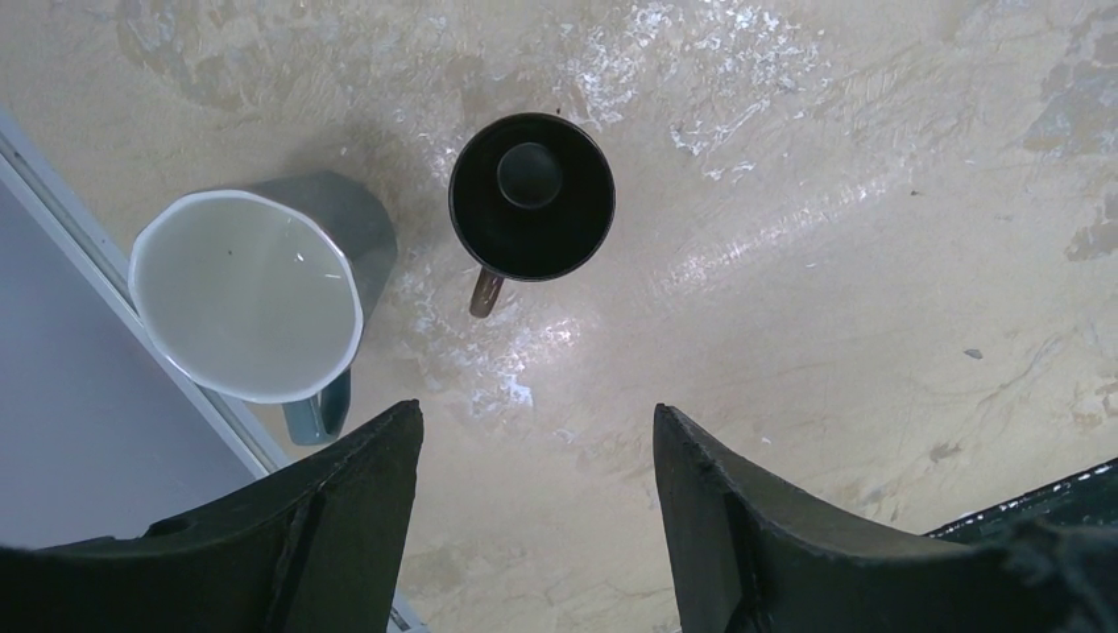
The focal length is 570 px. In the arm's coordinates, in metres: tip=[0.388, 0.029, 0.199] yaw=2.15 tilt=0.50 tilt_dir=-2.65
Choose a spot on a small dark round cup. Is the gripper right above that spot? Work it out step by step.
Small dark round cup: at (529, 178)
Going straight down, the gripper lands at: (535, 253)
Error right in the picture ≈ -0.003 m
Error up in the picture ≈ 0.043 m
Picture right, in the arm's axes = (cos(yaw), sin(yaw)) = (cos(2.15), sin(2.15)) = (-0.547, 0.837)
Picture up, in the arm's axes = (-sin(yaw), cos(yaw)) = (-0.837, -0.547)
Move = error right × picture right + error up × picture up = -0.003 × (-0.547, 0.837) + 0.043 × (-0.837, -0.547) = (-0.034, -0.026) m
New position = tip + move = (0.388, 0.029) + (-0.034, -0.026) = (0.354, 0.003) m
Distance to move = √((-0.034)² + (-0.026)²) = 0.043 m
Lined up (within 0.02 m)? 0.043 ≥ 0.02, so no
